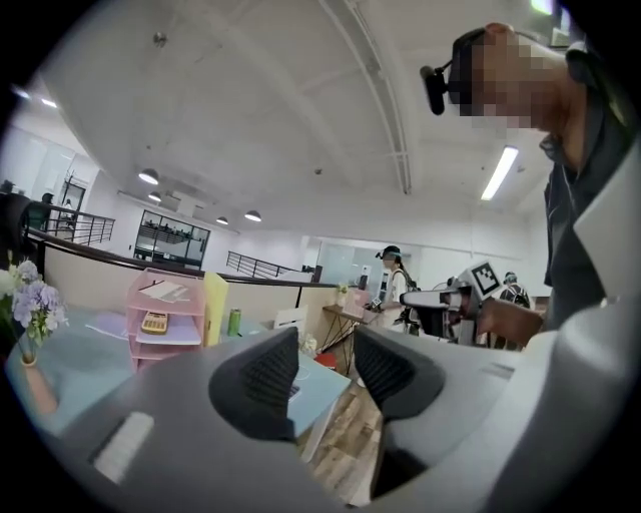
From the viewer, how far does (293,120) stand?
223.2cm

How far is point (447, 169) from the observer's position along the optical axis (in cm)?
227.3

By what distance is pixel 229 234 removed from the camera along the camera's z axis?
6627 millimetres

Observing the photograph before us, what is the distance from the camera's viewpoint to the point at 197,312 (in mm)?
358

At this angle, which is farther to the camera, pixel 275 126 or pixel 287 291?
pixel 275 126

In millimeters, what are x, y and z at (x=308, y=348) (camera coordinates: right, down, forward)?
(-98, 704, 1004)

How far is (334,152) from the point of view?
9.098ft

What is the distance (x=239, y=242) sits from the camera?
665.8 centimetres

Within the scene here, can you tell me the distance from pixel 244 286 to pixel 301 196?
454.4 centimetres

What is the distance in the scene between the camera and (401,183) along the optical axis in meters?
3.018

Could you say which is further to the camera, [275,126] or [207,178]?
[207,178]

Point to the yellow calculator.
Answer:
(152, 322)

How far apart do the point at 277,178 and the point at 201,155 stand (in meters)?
2.386

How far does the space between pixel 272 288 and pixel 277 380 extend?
1202 millimetres

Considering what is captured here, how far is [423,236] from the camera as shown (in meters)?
3.059

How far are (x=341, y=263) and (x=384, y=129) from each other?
469.5 cm

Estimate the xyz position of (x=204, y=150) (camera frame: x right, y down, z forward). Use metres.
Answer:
(-3.156, -2.766, 2.955)

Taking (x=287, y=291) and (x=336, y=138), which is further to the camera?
(x=336, y=138)
